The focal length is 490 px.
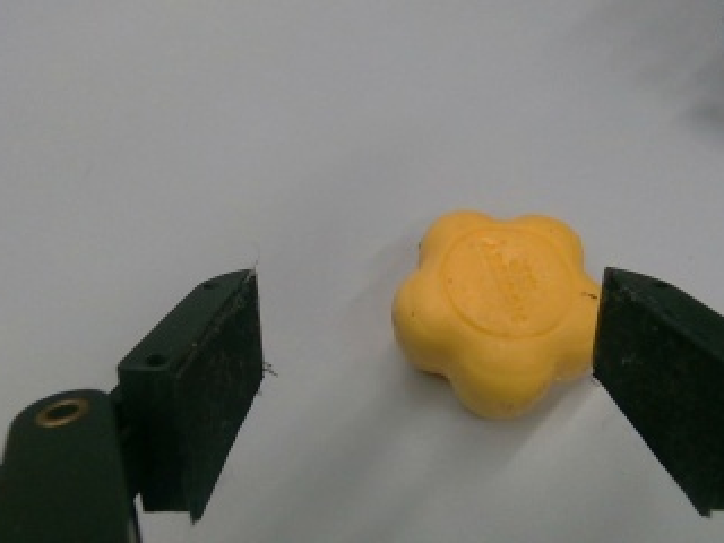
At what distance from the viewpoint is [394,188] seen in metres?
0.208

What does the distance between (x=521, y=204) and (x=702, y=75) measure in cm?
13.4

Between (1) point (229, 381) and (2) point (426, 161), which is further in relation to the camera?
(2) point (426, 161)

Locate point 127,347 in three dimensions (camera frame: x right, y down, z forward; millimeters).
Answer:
(-82, 27, 175)

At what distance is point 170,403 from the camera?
6.7 cm

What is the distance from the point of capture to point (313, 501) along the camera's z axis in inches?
5.70

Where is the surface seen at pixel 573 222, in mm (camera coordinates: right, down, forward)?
(85, -20, 195)

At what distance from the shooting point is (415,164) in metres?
0.215

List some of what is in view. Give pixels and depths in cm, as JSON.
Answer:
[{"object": "soap", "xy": [492, 308], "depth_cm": 13.6}]

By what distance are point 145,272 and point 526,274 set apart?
14.0 centimetres

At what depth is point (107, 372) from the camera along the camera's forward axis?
0.171 meters

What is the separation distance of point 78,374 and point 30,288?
0.046 meters

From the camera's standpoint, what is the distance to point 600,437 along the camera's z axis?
0.150 metres

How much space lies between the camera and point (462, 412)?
0.512 feet

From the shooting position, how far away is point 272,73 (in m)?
0.253

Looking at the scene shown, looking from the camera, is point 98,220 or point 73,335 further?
point 98,220

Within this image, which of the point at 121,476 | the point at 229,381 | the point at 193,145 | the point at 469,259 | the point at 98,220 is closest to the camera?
the point at 121,476

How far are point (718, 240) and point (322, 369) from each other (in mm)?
162
